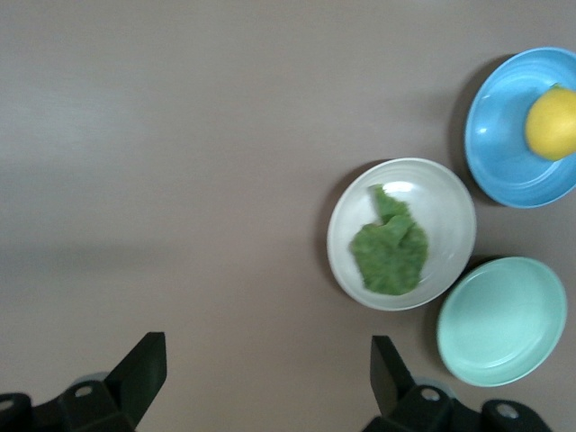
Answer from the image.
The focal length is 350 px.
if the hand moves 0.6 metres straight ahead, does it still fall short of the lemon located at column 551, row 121 No
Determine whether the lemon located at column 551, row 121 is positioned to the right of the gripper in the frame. Yes
